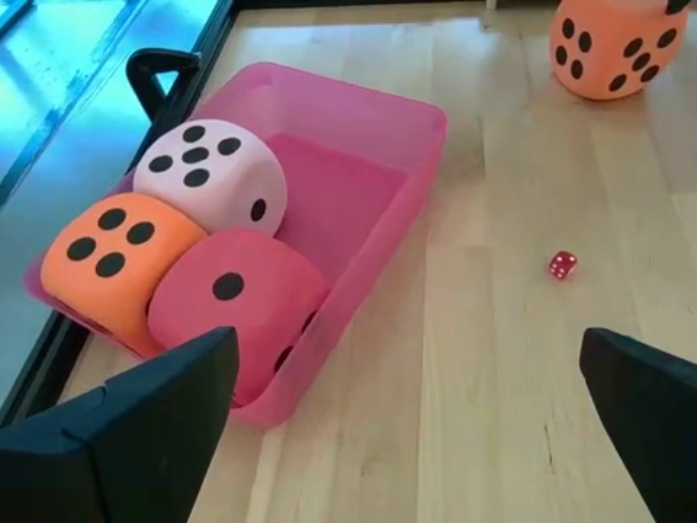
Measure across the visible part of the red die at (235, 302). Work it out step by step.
True size ≈ 7.7 cm
Edge pixels: (182, 257), (287, 347)
Size in pixels = sqrt((287 - 182)^2 + (347 - 257)^2) = 138 px
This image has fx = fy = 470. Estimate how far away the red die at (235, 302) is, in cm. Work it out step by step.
Depth = focal length * true size / size in pixels = 470 * 7.7 / 138 = 26.2 cm
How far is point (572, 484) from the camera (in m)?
0.26
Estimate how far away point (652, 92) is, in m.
0.45
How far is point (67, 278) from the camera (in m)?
0.26
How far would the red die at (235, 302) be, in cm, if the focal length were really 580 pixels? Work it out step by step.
Depth = focal length * true size / size in pixels = 580 * 7.7 / 138 = 32.4 cm
